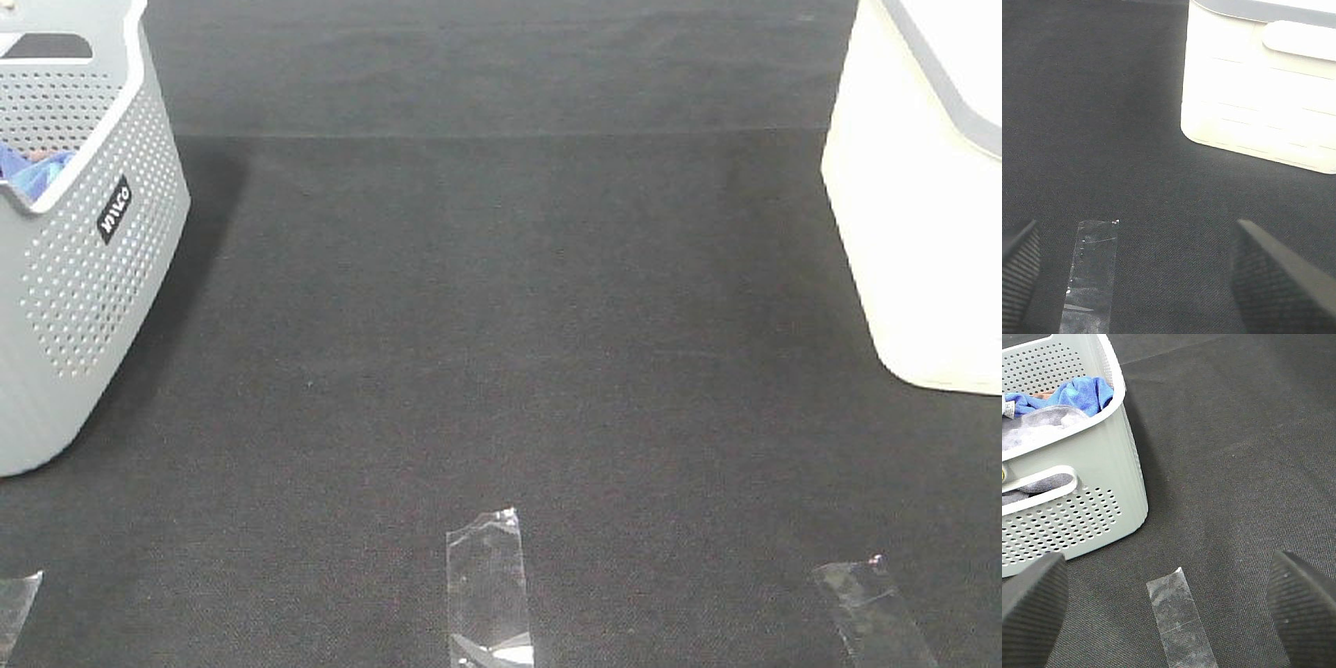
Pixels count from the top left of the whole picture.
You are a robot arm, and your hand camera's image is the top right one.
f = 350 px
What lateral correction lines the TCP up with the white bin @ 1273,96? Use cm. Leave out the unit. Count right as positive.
14.5
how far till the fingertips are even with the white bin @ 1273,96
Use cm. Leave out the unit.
24.5
